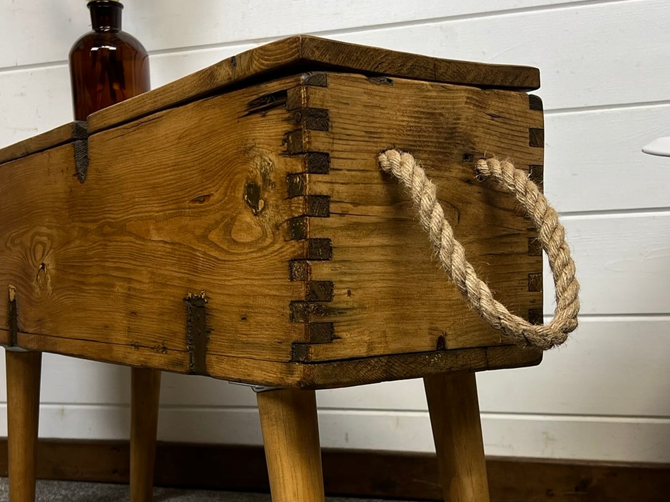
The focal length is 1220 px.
**Question:** How far off is the hinged lid near x=270, y=69 from whoever took this picture?
**Answer:** 95.2cm.

**Question:** Tell me: the brown glass vase near x=106, y=62 or the braided jute rope near x=465, y=268, which is nearer the camera?
**Answer:** The braided jute rope.

**Question:** how far away is the rustic wooden box near x=265, y=221 from the camera in this shot
**Answer:** 97.3cm.

**Question:** What depth would a depth sensor at the camera report for the surface at x=629, y=268?
**Answer:** 163.2cm.

**Question:** How far is the surface at x=392, y=230 from me, looking through this camera?
**Answer:** 99.6cm.

**Question:** Which is farther from the spot the photo was taken from, the surface at x=304, y=84 or the surface at x=156, y=320?
**Answer:** The surface at x=156, y=320.

**Question:** Judging from the image, how far is the braided jute rope near x=465, y=268 from the brown glass vase near x=106, y=62?
**Answer:** 82.5cm.

